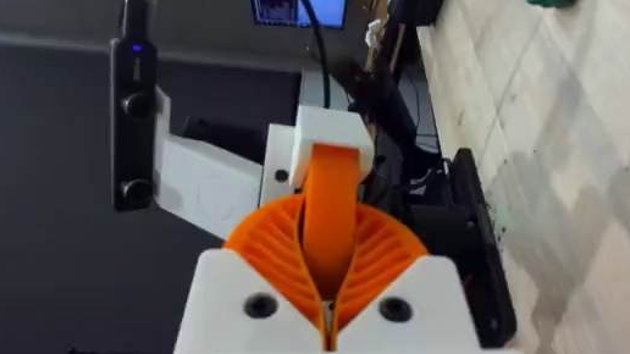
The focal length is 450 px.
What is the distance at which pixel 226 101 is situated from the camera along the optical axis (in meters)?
3.310

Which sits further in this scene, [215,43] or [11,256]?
[215,43]

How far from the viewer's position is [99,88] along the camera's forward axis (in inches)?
129.16

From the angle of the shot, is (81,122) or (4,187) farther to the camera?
(81,122)

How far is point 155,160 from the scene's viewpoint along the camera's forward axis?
315mm

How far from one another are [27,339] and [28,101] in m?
1.744

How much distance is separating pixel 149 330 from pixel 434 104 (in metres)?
2.099

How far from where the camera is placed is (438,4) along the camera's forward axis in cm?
62.0

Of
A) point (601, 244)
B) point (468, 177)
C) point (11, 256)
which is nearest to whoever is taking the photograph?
point (601, 244)

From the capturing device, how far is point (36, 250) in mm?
2467

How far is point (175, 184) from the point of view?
0.312 meters

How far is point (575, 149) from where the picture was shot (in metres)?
0.288

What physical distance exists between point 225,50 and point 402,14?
309.2 centimetres

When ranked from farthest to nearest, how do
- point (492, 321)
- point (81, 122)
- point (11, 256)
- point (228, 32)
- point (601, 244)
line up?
point (228, 32)
point (81, 122)
point (11, 256)
point (492, 321)
point (601, 244)

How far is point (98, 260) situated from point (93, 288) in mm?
168

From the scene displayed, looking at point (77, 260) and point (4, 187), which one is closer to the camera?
point (77, 260)

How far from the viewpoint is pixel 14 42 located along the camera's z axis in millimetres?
3460

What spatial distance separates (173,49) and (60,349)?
2.316 metres

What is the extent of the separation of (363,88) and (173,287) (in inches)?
78.86

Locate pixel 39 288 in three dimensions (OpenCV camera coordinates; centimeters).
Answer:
(-144.6, 58.8, 233.4)

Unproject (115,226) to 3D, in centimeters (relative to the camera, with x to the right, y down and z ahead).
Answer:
(-116.7, 29.0, 260.5)

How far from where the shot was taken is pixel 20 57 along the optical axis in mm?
3385

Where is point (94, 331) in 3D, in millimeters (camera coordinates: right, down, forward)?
(-1101, 773, 2219)
